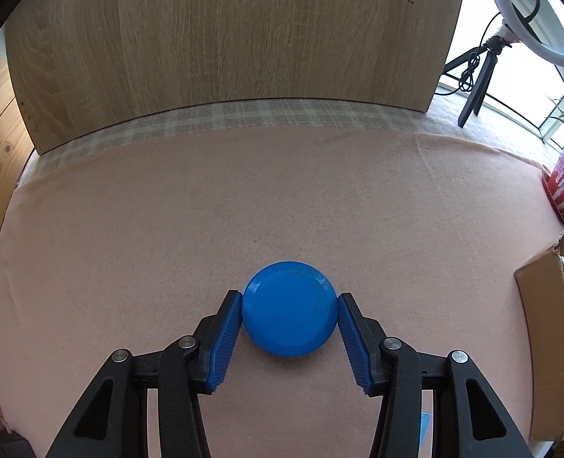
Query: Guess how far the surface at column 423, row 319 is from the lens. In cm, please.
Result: 13.9
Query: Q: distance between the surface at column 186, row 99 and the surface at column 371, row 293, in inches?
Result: 9.9
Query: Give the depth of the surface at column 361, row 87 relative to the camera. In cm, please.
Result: 23.7
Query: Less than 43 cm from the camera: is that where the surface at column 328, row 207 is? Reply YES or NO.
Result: YES
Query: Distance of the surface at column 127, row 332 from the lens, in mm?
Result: 118
